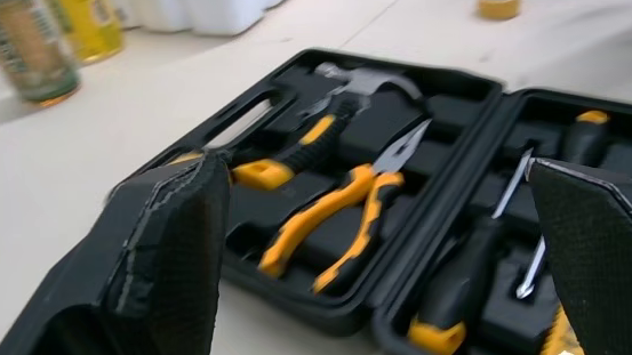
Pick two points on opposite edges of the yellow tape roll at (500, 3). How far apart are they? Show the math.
Real span ≈ 4.3 cm
Endpoints: (478, 3), (520, 3)
Span in the image = 520 − 478 = 42 px
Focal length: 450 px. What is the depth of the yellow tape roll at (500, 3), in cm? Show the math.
Depth = focal length × real span / span in the image = 450 × 4.3 / 42 = 46.1 cm
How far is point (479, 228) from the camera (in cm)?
24.0
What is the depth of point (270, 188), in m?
0.28
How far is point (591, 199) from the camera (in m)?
0.07
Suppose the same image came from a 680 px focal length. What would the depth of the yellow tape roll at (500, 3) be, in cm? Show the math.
Depth = focal length × real span / span in the image = 680 × 4.3 / 42 = 69.6 cm
